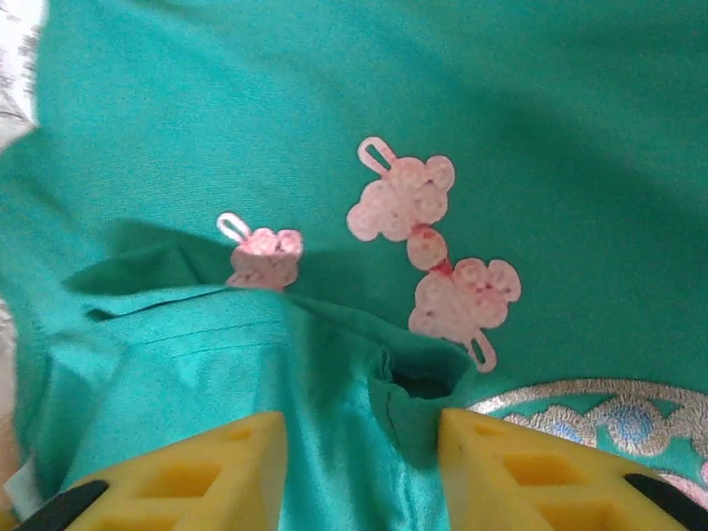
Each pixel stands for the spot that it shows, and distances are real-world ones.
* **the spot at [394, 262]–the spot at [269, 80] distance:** 66 mm.
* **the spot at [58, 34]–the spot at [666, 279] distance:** 210 mm.
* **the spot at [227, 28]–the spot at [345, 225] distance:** 73 mm.
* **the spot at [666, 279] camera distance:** 97 mm.
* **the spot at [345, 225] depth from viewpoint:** 122 mm.
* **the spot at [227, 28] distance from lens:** 132 mm.
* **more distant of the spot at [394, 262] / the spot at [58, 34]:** The spot at [58, 34].
